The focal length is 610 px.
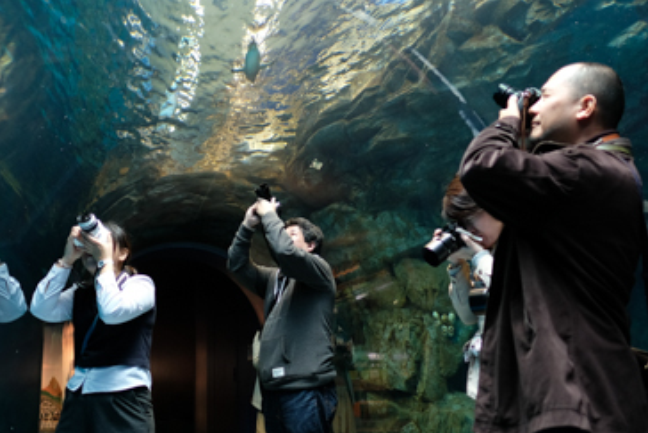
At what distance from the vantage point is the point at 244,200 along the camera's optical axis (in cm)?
938

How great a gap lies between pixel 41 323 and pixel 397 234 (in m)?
4.03

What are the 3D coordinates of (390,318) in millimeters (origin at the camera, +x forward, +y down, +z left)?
(7262, 1171, -763)

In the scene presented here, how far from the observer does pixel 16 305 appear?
142 inches

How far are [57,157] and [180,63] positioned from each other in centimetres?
163

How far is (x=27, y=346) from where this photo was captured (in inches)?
188

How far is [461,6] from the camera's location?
5.84 m

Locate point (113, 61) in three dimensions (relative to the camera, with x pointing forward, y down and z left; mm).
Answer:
(5840, -1532, 2088)

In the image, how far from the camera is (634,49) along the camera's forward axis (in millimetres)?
4990

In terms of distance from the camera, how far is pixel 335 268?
334 inches

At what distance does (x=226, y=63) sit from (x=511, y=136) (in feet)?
17.8

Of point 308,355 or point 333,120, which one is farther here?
point 333,120

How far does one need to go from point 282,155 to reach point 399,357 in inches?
119

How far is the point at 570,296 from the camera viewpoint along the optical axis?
62.6 inches

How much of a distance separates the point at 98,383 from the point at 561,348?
2174 millimetres

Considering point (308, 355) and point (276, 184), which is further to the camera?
point (276, 184)

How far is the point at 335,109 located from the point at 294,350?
432 centimetres

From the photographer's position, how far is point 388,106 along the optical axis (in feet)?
22.5

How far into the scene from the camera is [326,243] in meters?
8.59

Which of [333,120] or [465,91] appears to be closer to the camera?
[465,91]

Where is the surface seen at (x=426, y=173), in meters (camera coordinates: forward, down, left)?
(6.90, -0.48, -1.13)

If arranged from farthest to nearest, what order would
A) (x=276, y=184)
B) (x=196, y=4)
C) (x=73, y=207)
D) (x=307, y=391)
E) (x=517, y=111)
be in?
1. (x=276, y=184)
2. (x=73, y=207)
3. (x=196, y=4)
4. (x=307, y=391)
5. (x=517, y=111)

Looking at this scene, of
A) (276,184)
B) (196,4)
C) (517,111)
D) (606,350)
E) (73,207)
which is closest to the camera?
(606,350)
